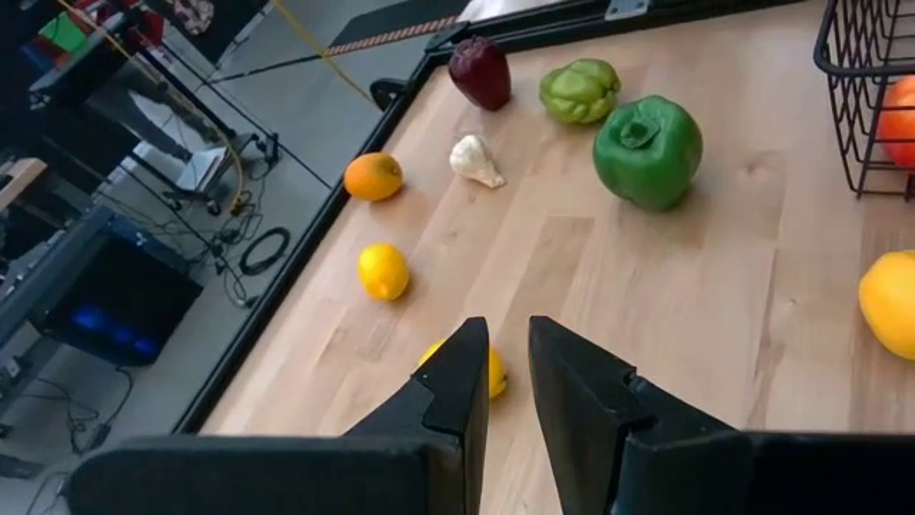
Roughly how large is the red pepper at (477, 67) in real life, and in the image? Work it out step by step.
True size ~ 8.6 cm
Edge pixels: (457, 47), (508, 98)
Size in pixels = sqrt((508 - 457)**2 + (98 - 47)**2) = 72 px
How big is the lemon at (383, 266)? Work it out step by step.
True size ~ 5.7 cm
Edge pixels: (383, 243), (383, 299)
Size in pixels = 299 - 243 = 56 px
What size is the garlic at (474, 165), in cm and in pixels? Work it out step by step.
True size ~ 5.3 cm
Edge pixels: (461, 140), (483, 183)
Size in pixels = sqrt((483 - 461)**2 + (183 - 140)**2) = 48 px
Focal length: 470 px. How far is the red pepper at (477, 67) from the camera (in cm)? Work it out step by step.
Depth = focal length * true size / size in pixels = 470 * 8.6 / 72 = 56.1 cm
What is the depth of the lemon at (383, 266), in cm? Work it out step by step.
Depth = focal length * true size / size in pixels = 470 * 5.7 / 56 = 47.8 cm
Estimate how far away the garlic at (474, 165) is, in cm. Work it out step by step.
Depth = focal length * true size / size in pixels = 470 * 5.3 / 48 = 51.9 cm
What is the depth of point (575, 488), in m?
0.076
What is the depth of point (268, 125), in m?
3.448
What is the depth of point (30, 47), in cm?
234.8
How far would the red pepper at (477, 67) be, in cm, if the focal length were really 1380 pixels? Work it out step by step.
Depth = focal length * true size / size in pixels = 1380 * 8.6 / 72 = 164.8 cm
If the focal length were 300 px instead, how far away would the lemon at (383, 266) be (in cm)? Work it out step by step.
Depth = focal length * true size / size in pixels = 300 * 5.7 / 56 = 30.5 cm
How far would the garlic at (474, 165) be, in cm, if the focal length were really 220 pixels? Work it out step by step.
Depth = focal length * true size / size in pixels = 220 * 5.3 / 48 = 24.3 cm
